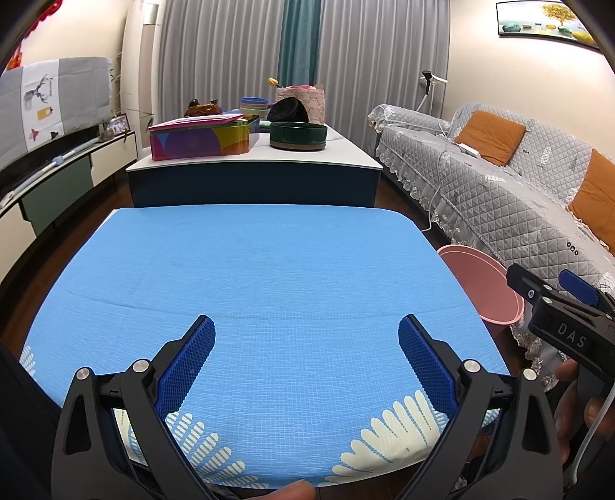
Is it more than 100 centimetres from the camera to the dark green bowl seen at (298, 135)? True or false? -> False
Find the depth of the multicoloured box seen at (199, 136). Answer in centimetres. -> 42.3 centimetres
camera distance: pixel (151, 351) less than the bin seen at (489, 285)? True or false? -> True
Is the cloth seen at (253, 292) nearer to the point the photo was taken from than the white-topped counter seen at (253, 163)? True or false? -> True
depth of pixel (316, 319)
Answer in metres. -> 0.270 metres
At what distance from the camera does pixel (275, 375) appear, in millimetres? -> 208 millimetres
